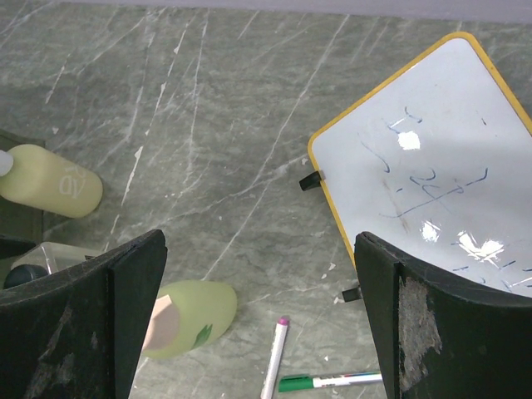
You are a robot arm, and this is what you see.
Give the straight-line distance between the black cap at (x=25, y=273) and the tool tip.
It measures 26 centimeters.
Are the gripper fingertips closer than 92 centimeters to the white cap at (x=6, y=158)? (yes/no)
yes
